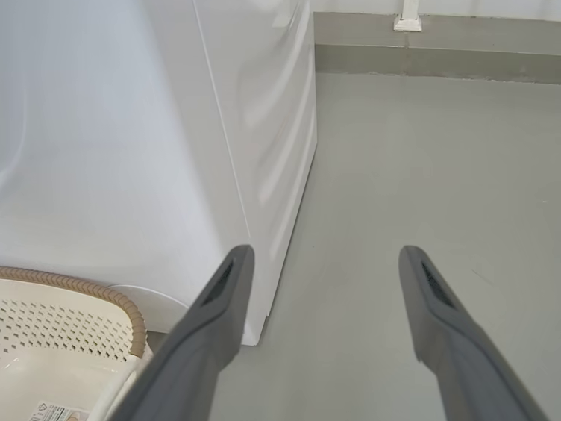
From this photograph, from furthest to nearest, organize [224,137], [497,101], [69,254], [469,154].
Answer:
[497,101] → [469,154] → [69,254] → [224,137]

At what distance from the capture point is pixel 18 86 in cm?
25.6

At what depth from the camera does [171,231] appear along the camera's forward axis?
304mm

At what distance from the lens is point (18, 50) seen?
0.776 ft

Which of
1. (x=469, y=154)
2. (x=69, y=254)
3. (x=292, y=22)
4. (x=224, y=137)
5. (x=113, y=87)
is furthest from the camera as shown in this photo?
(x=469, y=154)

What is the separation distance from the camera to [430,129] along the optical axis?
784 mm

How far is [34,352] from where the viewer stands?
0.488 metres

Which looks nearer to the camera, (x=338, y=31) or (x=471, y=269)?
(x=471, y=269)

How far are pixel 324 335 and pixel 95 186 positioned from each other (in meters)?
0.324

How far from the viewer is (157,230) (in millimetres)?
307

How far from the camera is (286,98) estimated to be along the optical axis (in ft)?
1.546

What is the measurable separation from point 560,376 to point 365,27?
0.959m

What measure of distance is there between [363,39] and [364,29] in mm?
60

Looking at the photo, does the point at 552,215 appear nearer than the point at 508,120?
Yes

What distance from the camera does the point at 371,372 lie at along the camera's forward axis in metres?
0.429

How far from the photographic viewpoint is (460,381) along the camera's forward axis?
2.56 inches

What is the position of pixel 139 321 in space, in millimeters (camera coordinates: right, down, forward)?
(-130, 103, 345)

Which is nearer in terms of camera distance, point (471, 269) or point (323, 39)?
point (471, 269)

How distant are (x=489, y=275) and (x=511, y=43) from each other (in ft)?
2.336

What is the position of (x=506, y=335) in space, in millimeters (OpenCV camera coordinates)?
(292, 162, 442)

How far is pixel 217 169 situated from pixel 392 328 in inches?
12.90

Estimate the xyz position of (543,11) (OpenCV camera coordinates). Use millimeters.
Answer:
(763, -583, 1009)

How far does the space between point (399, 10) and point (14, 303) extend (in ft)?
3.661
